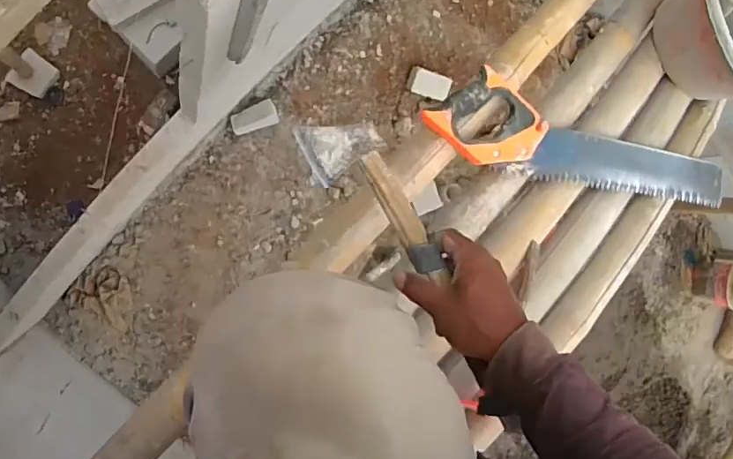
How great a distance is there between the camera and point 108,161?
2290 mm

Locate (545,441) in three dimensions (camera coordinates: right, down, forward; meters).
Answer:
(0.144, 0.167, 0.391)

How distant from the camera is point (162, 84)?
2.304 meters

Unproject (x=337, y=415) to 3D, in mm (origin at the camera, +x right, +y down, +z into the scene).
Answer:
(-13, 87, 245)

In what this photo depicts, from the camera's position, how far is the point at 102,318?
2232 mm

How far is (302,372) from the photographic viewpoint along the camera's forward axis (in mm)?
243

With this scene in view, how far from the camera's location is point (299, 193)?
2.662m

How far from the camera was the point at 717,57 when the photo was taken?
64.1 cm

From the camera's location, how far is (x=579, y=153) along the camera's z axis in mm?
707

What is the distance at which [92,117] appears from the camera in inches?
85.91

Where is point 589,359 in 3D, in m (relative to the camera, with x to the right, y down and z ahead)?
(1.441, 0.836, 3.224)

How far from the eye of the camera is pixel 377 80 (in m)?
2.667
